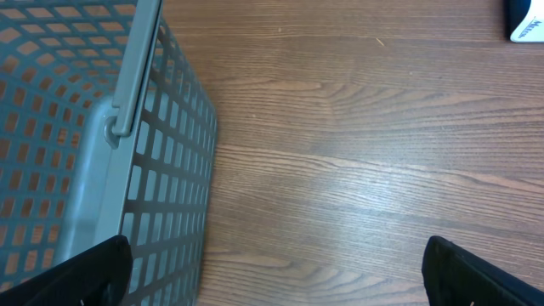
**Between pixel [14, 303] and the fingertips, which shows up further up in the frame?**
The fingertips.

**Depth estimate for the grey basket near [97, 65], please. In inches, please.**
About 16.3 inches.

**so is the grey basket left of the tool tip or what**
Yes.

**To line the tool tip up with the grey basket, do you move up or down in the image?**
Up.

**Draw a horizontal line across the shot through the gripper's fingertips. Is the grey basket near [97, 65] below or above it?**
Above.

